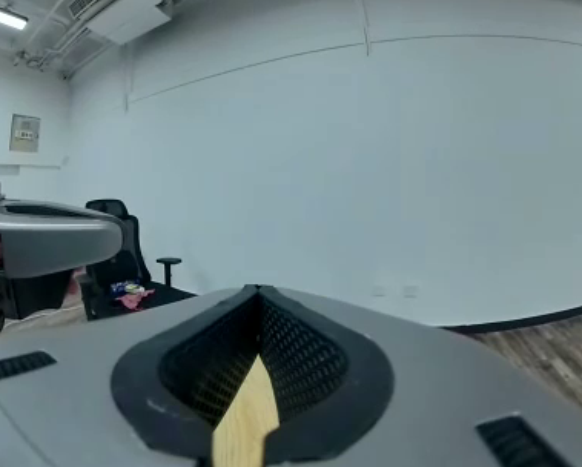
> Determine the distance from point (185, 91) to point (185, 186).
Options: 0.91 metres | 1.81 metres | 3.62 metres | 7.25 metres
0.91 metres
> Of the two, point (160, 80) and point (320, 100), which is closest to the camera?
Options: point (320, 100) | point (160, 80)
point (320, 100)
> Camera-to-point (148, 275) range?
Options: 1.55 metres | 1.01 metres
1.55 metres
